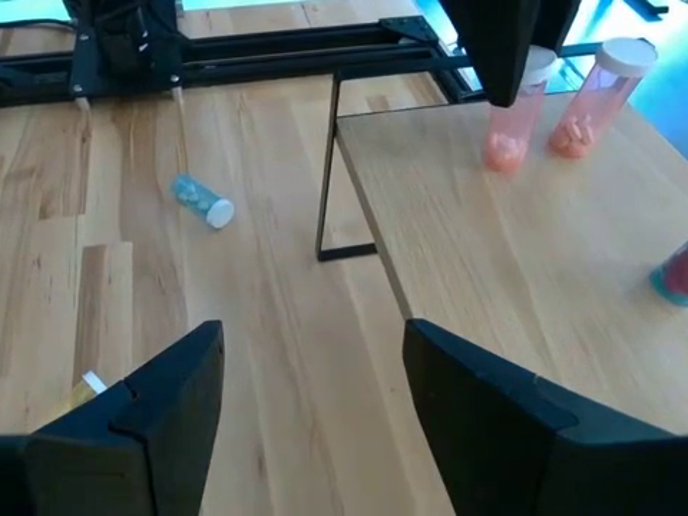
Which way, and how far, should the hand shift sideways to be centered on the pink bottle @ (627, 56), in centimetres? 16.3 centimetres right
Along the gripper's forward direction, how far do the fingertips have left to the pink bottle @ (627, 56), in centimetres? 15.4 centimetres
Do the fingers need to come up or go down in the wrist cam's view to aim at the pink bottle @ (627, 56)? up
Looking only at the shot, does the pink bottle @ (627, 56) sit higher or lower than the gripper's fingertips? higher
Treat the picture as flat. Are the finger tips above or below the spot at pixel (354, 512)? above
